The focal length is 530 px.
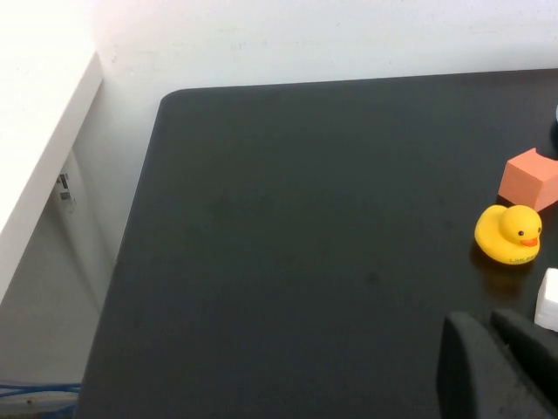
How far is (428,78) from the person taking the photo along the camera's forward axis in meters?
0.716

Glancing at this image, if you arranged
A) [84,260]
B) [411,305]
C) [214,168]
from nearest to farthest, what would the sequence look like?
[411,305]
[214,168]
[84,260]

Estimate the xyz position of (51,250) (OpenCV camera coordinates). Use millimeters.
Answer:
(-343, 53, 799)

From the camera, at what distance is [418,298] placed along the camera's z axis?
41.7 centimetres

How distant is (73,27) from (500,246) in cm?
55.1

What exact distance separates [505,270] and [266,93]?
0.388 meters

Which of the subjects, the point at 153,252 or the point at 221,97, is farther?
the point at 221,97

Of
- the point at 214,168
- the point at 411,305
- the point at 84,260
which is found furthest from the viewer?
the point at 84,260

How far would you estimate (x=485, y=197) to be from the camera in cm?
51.2

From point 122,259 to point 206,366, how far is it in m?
0.139

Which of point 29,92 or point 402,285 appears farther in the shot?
point 29,92

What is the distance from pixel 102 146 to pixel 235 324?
1.510 feet

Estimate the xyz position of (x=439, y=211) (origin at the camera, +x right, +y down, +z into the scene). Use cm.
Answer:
(14.9, -0.3, 49.8)

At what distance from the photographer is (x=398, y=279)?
433 millimetres

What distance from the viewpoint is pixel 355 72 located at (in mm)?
718

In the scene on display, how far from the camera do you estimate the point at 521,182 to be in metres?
0.490

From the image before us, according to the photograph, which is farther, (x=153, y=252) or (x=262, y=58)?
(x=262, y=58)

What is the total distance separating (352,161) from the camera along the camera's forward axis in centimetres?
56.7

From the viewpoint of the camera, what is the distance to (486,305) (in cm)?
41.0

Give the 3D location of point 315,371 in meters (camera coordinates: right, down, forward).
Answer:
(0.024, 0.109, 0.369)

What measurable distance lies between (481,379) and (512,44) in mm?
723

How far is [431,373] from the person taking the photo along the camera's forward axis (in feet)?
1.200

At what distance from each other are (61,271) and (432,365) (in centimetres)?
63.8
